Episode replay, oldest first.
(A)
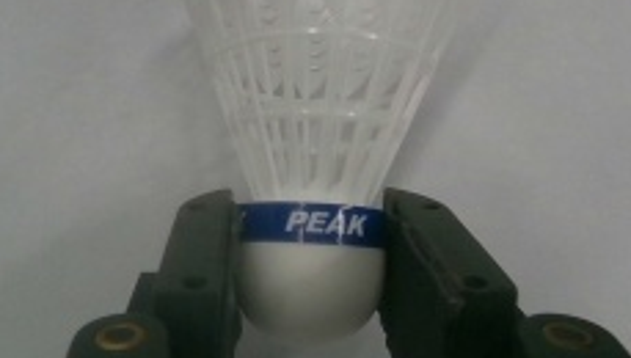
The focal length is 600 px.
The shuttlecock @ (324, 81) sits 82 mm from the camera.
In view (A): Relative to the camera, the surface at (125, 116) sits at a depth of 129 mm.
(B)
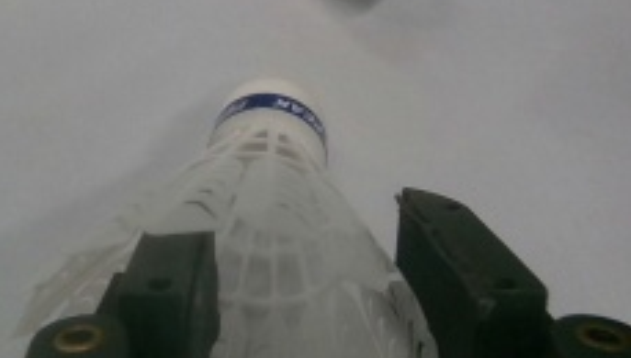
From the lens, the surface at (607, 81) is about 222 mm away.
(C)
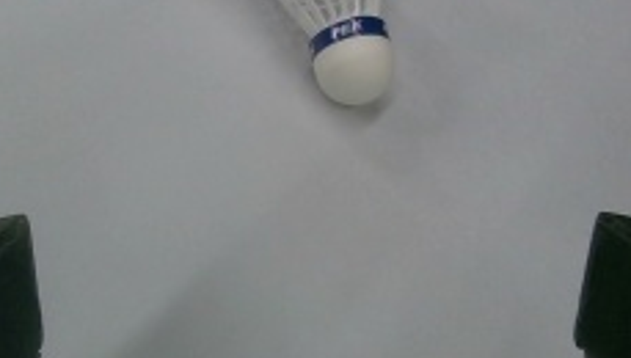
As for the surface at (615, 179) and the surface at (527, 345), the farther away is the surface at (615, 179).
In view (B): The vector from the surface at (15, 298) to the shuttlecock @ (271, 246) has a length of 52 mm.
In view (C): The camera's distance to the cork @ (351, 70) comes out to 188 mm.
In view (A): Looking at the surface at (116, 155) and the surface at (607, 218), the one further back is the surface at (607, 218).
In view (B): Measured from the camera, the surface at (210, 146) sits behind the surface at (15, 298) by 25 mm.
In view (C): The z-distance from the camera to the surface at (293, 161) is 185 mm.
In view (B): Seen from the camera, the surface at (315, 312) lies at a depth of 102 mm.
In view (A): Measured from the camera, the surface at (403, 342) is 87 mm away.
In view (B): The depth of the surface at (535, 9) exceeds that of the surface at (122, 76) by 84 mm.
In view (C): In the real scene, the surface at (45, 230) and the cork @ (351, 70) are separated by 101 mm, point to point.
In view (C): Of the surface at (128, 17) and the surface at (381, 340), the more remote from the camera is the surface at (128, 17).
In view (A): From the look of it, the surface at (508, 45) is 165 mm from the camera.
